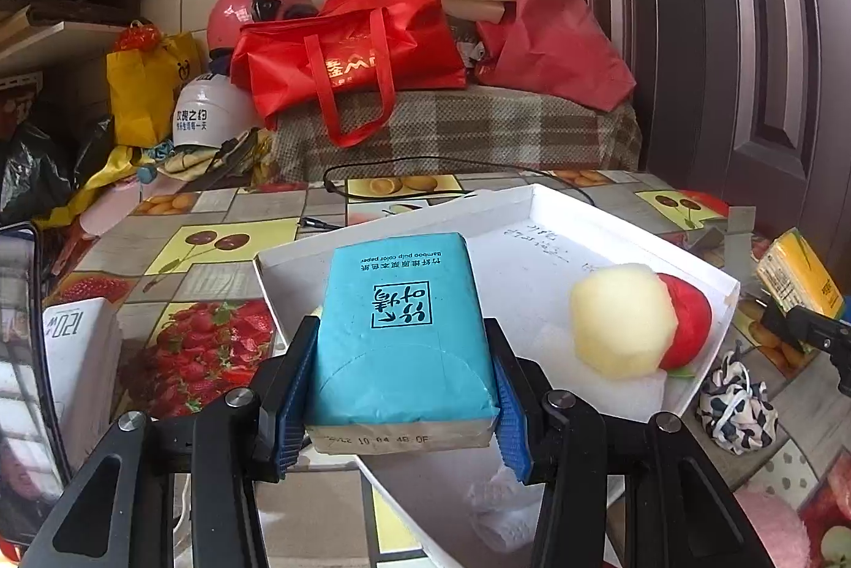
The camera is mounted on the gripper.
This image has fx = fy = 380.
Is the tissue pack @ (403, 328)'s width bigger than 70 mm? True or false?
False.
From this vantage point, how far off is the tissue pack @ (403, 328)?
It's about 10.6 cm away.
